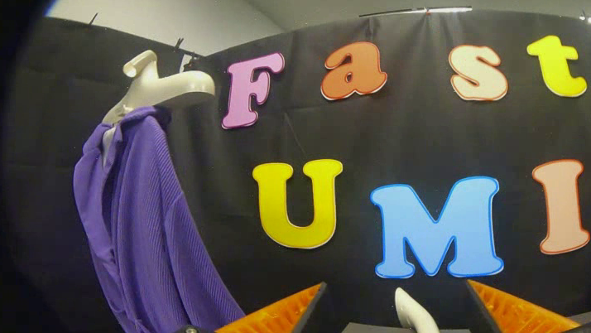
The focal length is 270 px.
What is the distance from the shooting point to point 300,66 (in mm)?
917

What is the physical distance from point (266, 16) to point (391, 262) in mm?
3195

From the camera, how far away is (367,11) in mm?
2480

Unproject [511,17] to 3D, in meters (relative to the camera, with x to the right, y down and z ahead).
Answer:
(0.661, -0.614, 0.570)

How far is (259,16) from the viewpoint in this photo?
102.63 inches

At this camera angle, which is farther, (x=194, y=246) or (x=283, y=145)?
(x=283, y=145)

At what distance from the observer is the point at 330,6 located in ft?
8.221

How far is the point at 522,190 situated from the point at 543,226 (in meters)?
0.122

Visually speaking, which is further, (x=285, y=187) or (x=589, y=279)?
(x=285, y=187)

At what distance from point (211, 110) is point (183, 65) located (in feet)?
1.760

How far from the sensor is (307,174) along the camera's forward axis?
820 millimetres

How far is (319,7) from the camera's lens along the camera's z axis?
255.6cm

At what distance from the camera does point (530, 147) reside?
0.490 meters

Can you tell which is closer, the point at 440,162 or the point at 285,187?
the point at 440,162

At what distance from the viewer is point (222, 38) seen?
7.004 feet

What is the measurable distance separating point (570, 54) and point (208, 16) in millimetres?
2486

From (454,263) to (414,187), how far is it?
256 millimetres

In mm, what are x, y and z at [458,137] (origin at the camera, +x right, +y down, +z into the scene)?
(418, -90, 612)

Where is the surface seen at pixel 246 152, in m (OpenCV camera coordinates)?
(-0.175, -0.056, 0.943)

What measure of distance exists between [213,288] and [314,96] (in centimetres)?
73.2

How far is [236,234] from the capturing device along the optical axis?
89.3cm
